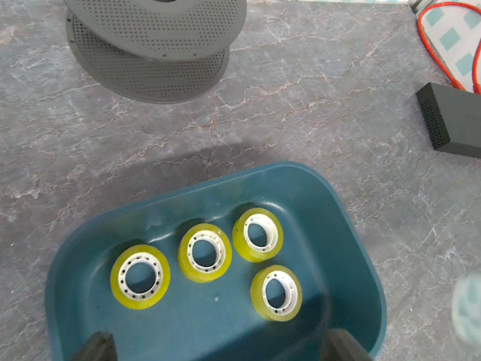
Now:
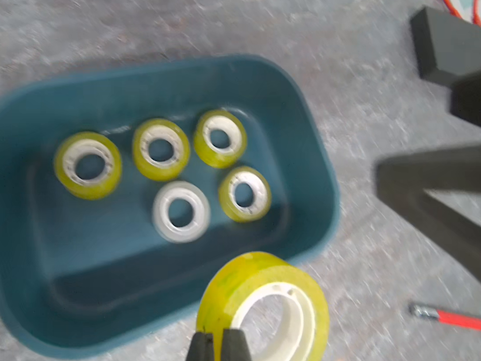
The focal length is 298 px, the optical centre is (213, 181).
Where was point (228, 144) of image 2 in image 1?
[265, 240]
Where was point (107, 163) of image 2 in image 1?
[156, 272]
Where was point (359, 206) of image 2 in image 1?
[395, 287]
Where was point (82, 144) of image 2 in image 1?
[133, 257]
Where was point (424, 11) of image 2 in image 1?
[429, 87]
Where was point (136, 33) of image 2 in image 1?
[172, 138]
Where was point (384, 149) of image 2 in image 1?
[410, 224]
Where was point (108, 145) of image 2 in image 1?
[157, 254]
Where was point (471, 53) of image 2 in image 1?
[479, 123]
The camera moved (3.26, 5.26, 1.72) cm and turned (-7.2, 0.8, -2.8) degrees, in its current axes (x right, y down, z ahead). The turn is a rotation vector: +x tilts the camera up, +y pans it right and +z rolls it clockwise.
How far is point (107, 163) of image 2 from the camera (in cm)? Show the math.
Same point in image 1: (156, 272)
Lens distortion: small, but non-square pixels can throw off triangulation
Depth by eye ≈ 24.7 cm
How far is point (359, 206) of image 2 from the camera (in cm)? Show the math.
Same point in image 1: (395, 287)
Lens distortion: small, but non-square pixels can throw off triangulation
Depth by eye ≈ 32.9 cm
